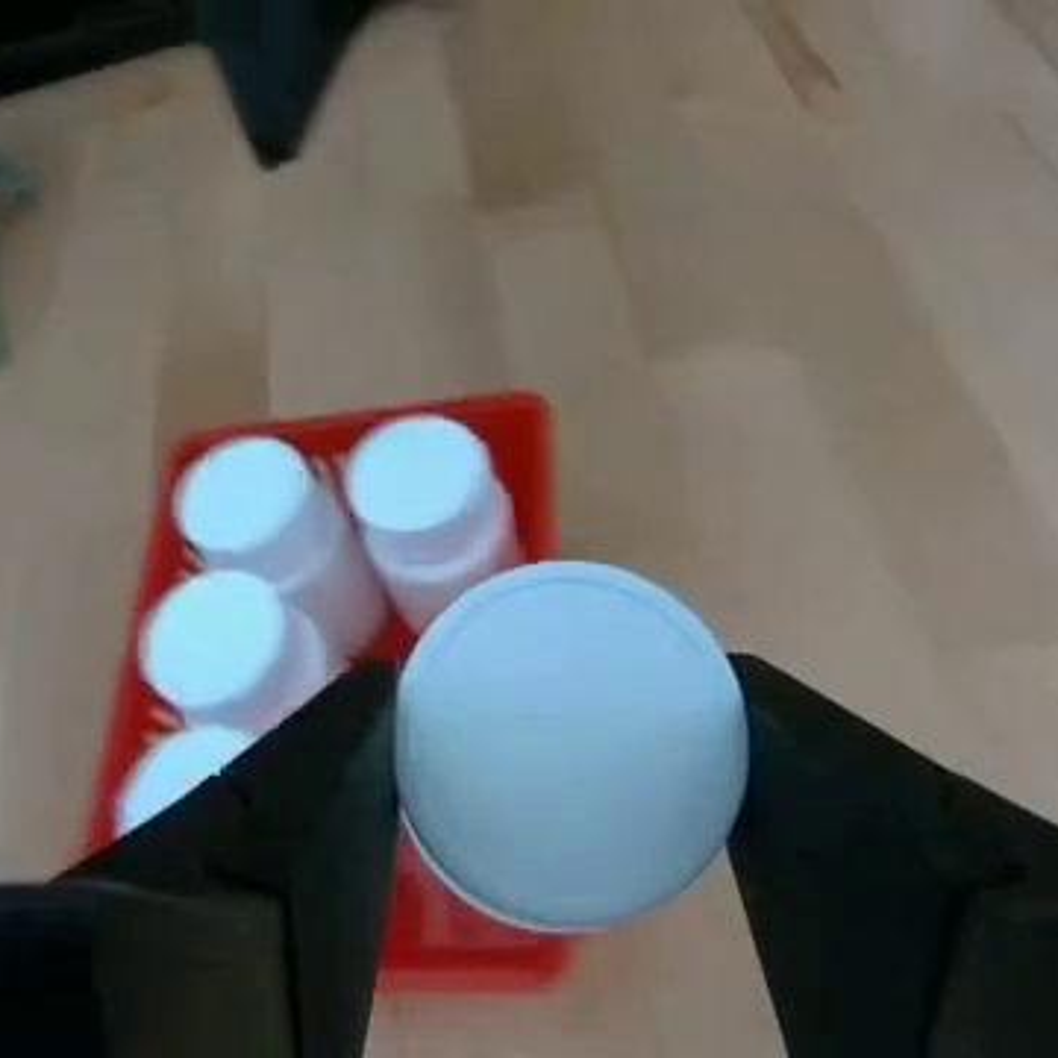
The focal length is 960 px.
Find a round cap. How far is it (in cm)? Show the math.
Pixel: (571, 742)
Endpoints: (571, 562), (571, 933)
Apparent size = 933 - 562 = 371 px
Real size ≈ 3.5 cm
Depth = focal length * real size / apparent size = 960 * 3.5 / 371 = 9.1 cm
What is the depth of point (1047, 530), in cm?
27.8
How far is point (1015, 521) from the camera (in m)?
0.282
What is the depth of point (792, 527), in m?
0.294
